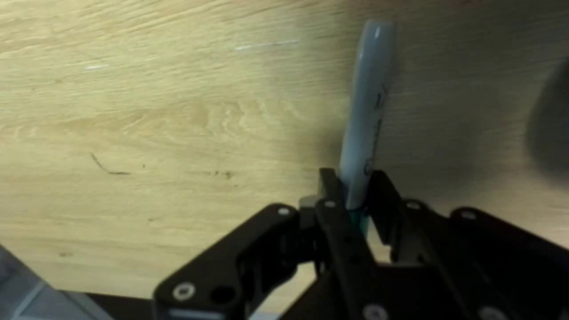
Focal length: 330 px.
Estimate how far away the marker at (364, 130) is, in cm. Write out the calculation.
Real size ≈ 8.3 cm
Endpoints: (351, 210), (383, 21)
Size in the image = √((383 − 351)² + (210 − 21)²) = 192 px
Depth = focal length × real size ÷ size in the image = 330 × 8.3 ÷ 192 = 14.3 cm
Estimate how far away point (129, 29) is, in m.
0.214
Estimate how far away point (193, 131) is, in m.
0.261
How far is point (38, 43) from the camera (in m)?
0.235
